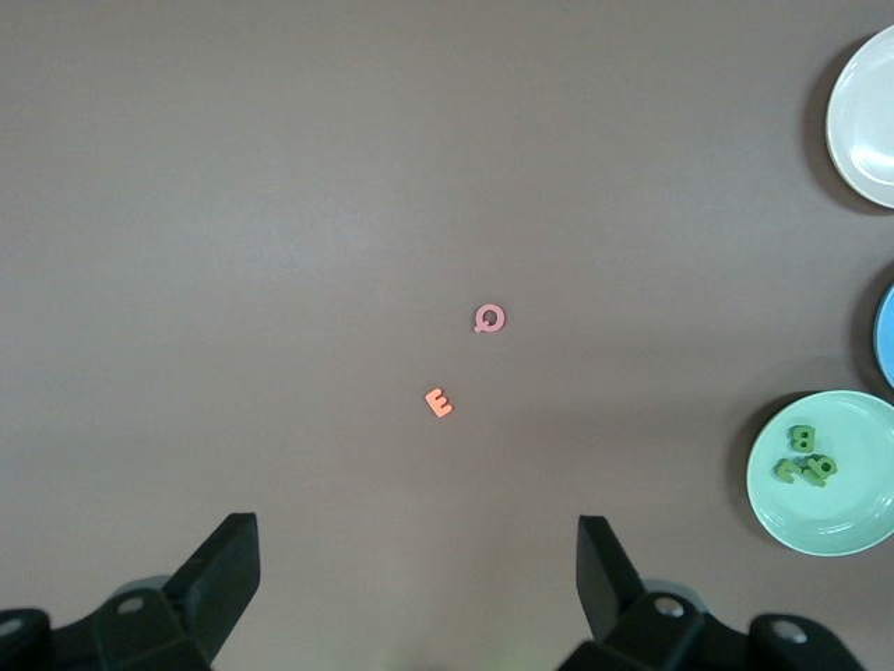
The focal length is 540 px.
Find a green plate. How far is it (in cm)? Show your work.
Position in the image: (840, 517)
Endpoints: (819, 393), (819, 555)
Span in the image = 555 - 393 = 162 px
Actual span ≈ 19.4 cm
Depth = focal length · actual span / span in the image = 540 · 19.4 / 162 = 64.7 cm
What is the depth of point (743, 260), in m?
0.622
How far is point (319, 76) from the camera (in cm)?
61.3
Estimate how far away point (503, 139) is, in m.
0.615
